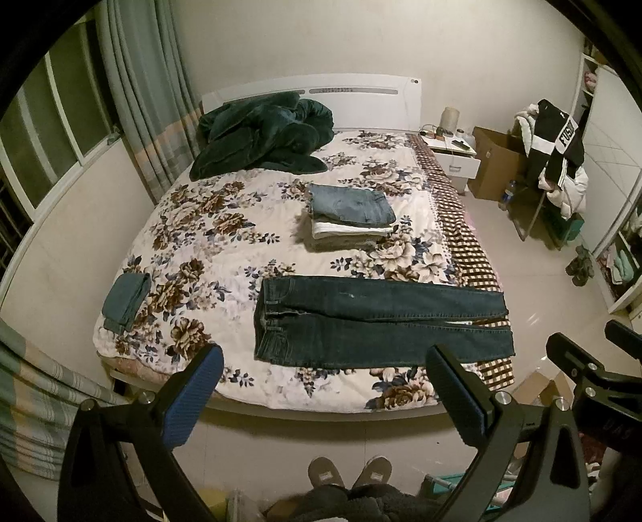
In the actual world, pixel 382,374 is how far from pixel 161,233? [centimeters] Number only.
116
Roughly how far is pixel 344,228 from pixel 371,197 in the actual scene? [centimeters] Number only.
18
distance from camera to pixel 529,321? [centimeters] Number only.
112
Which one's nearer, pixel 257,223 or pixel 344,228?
pixel 344,228
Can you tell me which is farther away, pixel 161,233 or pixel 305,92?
pixel 305,92
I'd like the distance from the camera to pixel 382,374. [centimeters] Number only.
65
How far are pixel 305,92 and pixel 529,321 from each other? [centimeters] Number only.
223
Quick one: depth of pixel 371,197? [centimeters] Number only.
89
